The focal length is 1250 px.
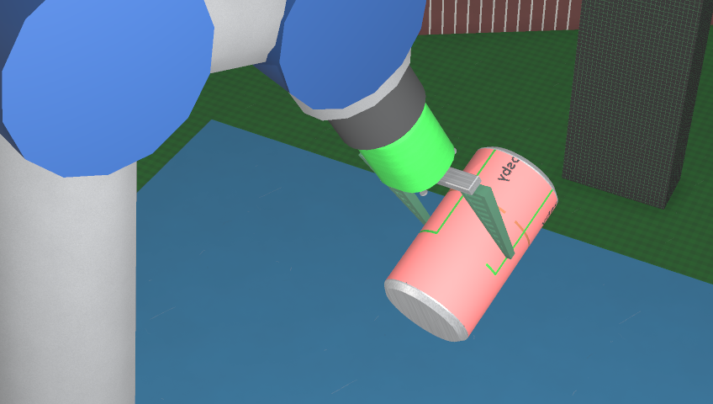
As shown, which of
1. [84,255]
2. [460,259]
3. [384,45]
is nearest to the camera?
[84,255]

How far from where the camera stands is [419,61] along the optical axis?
9.884 feet

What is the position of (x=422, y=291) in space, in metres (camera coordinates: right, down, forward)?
(0.042, 0.057, 0.798)

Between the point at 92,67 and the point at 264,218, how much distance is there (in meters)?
0.926

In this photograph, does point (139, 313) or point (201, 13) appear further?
point (139, 313)

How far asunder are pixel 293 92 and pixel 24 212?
0.156 metres

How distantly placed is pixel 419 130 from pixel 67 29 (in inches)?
11.79

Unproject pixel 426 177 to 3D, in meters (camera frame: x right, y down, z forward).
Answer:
(0.043, -0.015, 0.756)

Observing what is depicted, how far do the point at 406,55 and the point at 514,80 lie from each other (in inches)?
90.56

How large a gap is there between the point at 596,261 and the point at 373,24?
2.503 ft

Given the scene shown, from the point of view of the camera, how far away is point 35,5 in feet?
1.524

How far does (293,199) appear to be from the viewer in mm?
1440

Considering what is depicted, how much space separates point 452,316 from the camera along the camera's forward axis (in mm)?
798

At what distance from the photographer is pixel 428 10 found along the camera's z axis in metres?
3.051

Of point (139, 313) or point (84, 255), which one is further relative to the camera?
point (139, 313)

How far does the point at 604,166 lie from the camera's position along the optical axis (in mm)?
2592

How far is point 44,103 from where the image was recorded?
0.488 m

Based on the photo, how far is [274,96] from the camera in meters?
2.916

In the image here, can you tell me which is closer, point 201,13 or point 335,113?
point 201,13

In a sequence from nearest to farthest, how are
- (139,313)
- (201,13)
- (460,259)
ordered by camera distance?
(201,13), (460,259), (139,313)

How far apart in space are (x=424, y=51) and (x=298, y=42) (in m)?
2.445

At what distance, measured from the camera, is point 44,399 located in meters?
0.612

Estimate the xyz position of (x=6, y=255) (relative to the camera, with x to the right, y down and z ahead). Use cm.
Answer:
(-15.9, 2.4, 56.6)
